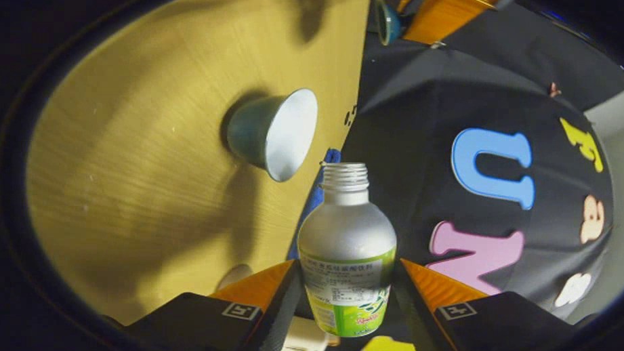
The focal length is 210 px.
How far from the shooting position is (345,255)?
0.336ft

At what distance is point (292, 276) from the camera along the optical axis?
0.370 ft

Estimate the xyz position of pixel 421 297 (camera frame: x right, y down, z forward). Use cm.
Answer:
(5.2, 6.9, 7.4)

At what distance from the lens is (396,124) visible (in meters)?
0.65

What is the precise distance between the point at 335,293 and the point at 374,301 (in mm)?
29

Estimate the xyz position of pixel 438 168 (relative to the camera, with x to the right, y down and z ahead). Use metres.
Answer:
(0.364, -0.032, 0.514)

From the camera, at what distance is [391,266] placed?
0.369ft

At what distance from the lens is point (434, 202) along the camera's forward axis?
0.48m

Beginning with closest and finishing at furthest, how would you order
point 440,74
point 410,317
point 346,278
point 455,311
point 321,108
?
point 455,311 < point 410,317 < point 346,278 < point 321,108 < point 440,74

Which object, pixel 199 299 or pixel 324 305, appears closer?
pixel 199 299

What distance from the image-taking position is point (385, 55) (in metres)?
0.61

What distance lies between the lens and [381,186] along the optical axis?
567mm

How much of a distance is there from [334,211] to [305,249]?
0.104 ft

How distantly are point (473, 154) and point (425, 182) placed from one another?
0.640ft

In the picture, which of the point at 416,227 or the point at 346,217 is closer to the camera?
the point at 346,217

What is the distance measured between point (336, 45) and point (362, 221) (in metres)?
0.43

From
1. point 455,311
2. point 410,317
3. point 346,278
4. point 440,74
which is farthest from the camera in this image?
point 440,74

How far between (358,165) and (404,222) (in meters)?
0.46

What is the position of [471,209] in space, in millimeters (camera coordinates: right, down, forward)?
(431, 95, 427)

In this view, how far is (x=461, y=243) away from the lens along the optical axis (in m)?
0.40

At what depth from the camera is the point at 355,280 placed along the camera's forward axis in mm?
102

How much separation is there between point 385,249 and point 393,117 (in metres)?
0.69

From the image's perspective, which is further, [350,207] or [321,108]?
[321,108]
